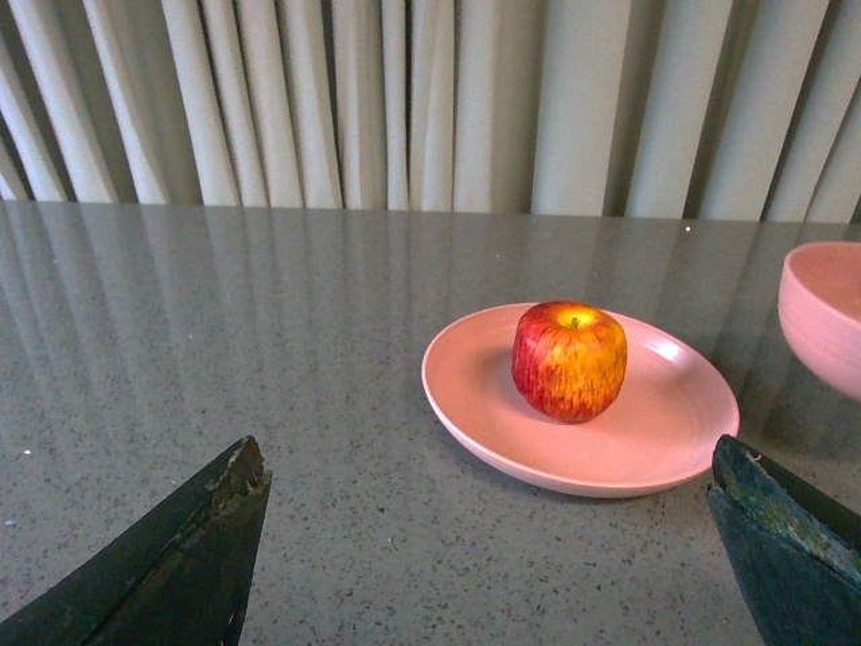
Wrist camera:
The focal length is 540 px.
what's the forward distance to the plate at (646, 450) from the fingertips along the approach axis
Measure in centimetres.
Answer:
Approximately 16.2 cm.
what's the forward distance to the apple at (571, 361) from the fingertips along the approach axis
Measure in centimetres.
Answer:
Approximately 17.7 cm.
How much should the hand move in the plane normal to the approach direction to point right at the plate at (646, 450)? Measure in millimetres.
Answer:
It's 120 mm right and 151 mm down.
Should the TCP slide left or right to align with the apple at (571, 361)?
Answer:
Right, judging by the image.
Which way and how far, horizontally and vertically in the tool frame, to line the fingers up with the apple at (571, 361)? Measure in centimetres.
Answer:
Shift 7.1 cm right and 9.8 cm down.
